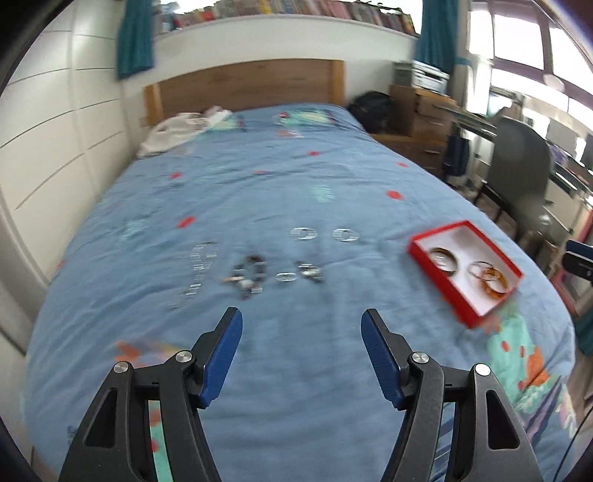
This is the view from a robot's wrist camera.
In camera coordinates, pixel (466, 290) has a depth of 34.0 cm.
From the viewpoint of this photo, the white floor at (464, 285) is 34.9 cm away.
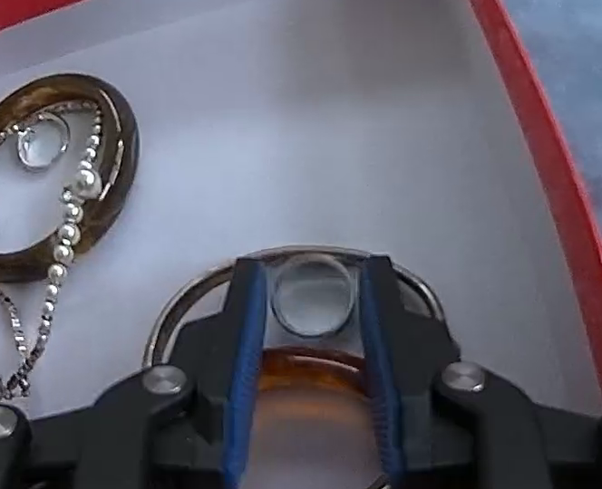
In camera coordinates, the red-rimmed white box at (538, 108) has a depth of 10.3 cm.
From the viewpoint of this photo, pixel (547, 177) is 10.6 cm away.
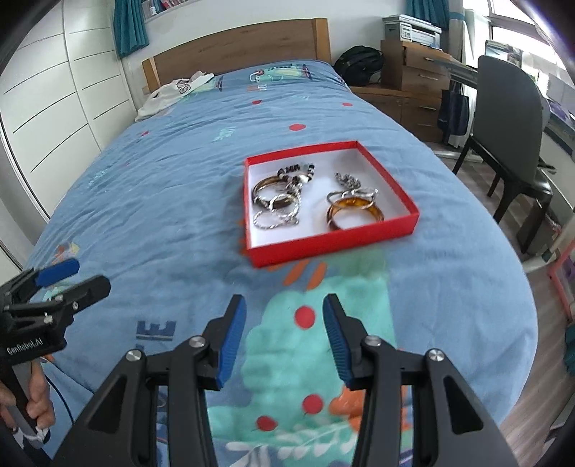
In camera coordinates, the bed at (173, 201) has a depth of 35.8 cm.
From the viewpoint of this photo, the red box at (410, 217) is 22.6 cm away.
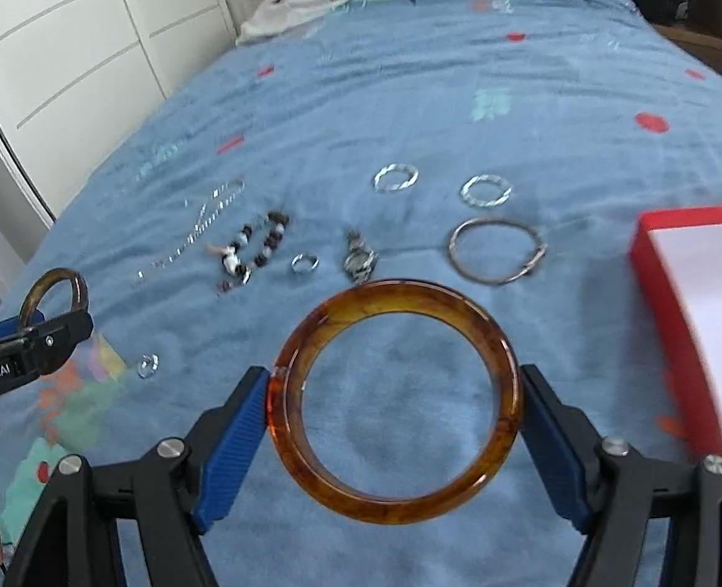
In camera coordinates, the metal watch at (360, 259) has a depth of 28.7 cm.
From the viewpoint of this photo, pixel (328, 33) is 86.4 cm away.
